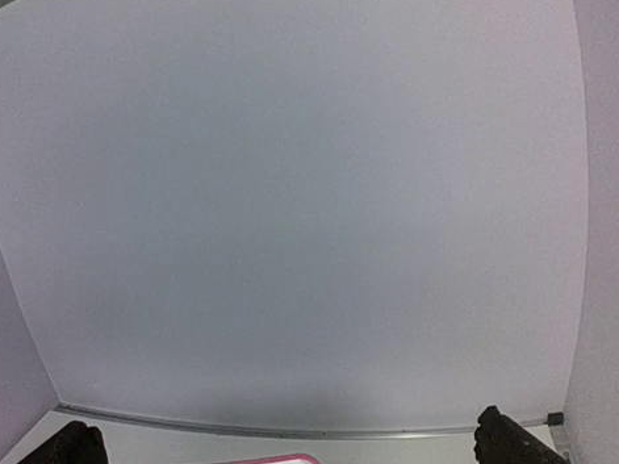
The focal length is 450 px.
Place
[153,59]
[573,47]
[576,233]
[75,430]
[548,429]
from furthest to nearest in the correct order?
[548,429] > [153,59] > [576,233] > [573,47] > [75,430]

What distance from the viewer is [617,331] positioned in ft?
1.67

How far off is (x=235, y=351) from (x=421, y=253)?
37.7 cm

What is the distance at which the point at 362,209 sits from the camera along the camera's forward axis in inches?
25.98

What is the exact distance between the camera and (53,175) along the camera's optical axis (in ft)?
2.51

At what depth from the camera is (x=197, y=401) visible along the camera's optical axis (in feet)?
2.83

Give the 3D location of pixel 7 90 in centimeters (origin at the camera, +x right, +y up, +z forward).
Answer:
(-59.5, 28.0, 72.6)

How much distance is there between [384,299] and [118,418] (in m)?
0.67

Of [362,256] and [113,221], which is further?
[113,221]

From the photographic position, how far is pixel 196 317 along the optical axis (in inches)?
31.20

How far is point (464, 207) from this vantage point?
625mm

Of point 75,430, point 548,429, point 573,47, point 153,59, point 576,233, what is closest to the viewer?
point 75,430

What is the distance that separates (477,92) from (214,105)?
14.99 inches

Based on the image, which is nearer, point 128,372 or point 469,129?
point 469,129

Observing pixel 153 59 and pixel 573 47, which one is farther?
pixel 153 59

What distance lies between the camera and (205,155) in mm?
684

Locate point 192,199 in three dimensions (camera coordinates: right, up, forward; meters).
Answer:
(-0.189, 0.053, 0.715)

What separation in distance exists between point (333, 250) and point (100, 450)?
23.84 inches

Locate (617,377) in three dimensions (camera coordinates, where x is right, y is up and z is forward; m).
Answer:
(0.425, -0.201, 0.505)

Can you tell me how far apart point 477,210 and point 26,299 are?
3.107 feet

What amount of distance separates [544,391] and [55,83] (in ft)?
3.38

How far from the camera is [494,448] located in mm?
87

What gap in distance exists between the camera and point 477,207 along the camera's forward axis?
0.62m
